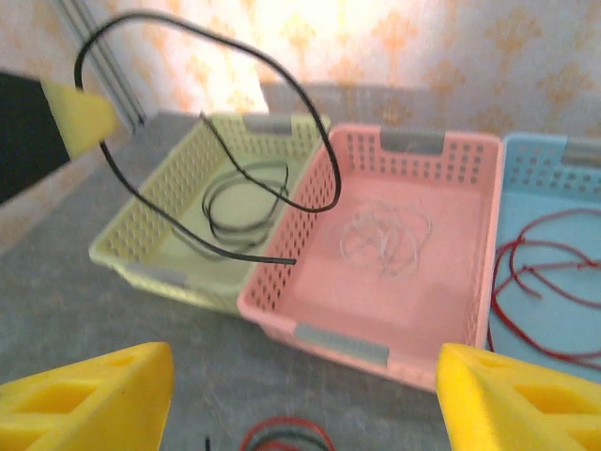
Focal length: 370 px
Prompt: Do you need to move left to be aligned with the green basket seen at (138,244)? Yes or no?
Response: Yes.

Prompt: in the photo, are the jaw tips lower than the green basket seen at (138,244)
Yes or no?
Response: Yes.

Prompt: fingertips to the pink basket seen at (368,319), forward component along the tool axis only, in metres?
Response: Roughly 0.237 metres ahead of the tips.

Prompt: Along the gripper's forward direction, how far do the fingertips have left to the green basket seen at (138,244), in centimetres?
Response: Estimated 34.9 centimetres.

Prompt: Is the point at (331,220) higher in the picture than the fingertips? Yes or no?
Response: Yes.

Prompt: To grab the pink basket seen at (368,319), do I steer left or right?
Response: Hmm, right.

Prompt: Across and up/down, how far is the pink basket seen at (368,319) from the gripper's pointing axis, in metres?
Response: The sideways and vertical offset from the gripper's axis to the pink basket seen at (368,319) is 0.068 metres to the right and 0.191 metres down.

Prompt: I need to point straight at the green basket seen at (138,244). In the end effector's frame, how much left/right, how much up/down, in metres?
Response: You'd move 0.217 metres to the left and 0.163 metres down.

